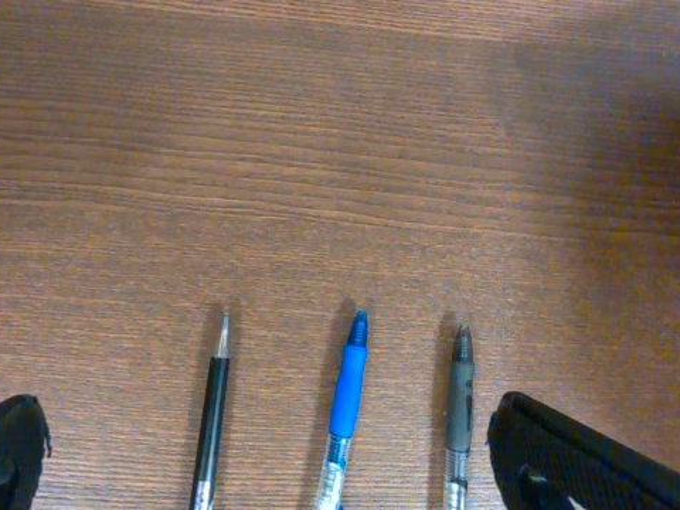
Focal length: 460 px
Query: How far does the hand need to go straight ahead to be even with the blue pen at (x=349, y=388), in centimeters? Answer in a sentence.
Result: The gripper's remaining advance to be level with the blue pen at (x=349, y=388) is 9.0 centimeters.
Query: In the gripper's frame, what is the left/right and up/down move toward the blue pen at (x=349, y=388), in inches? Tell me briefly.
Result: You'd move 1.3 inches to the right and 2.9 inches down.
